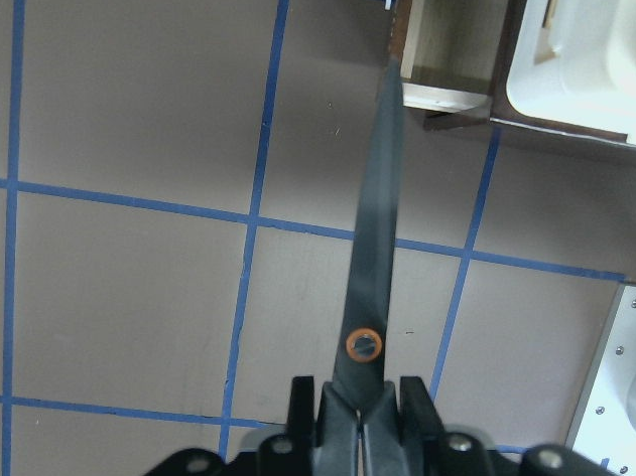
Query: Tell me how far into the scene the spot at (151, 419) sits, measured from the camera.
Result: 534 mm
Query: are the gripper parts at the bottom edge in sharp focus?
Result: no, they look a bit blurry compared with the surface behind them.
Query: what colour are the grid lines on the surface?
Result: blue
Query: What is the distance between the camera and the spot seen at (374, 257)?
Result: 138 mm
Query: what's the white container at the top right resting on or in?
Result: a brown wooden box or tray
